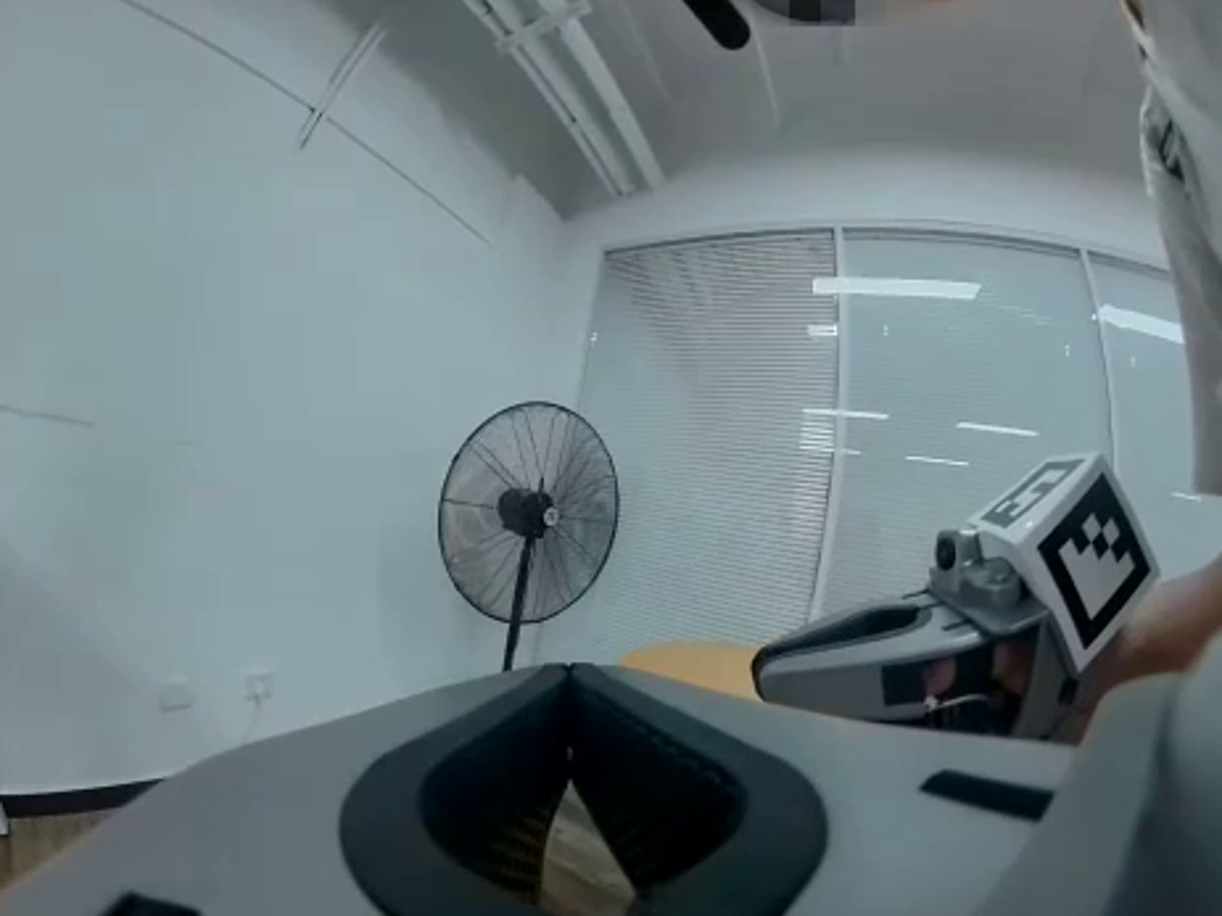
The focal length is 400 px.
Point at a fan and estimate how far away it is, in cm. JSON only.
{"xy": [529, 505], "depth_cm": 145.1}
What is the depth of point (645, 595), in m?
1.636
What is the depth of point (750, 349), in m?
1.543
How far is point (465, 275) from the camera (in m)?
1.595
